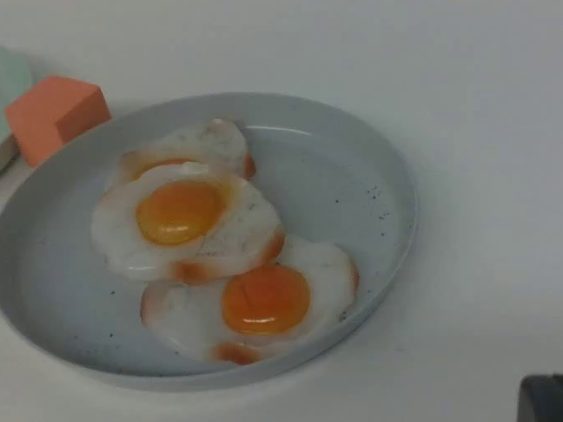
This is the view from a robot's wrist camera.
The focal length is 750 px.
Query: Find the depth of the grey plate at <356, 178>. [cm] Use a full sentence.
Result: In this image, the depth of the grey plate at <356, 178> is roughly 36.9 centimeters.
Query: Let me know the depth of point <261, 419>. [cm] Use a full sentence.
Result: The distance from the camera to point <261, 419> is 27.2 centimeters.
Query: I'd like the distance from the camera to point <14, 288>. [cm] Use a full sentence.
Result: Along the camera's viewing axis, point <14, 288> is 33.0 centimeters out.
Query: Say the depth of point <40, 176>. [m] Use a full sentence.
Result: The estimated depth of point <40, 176> from the camera is 0.374 meters.
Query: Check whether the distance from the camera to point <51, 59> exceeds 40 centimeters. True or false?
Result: true
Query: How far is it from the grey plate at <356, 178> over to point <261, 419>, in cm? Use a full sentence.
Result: The grey plate at <356, 178> and point <261, 419> sit about 14.1 centimeters from each other.
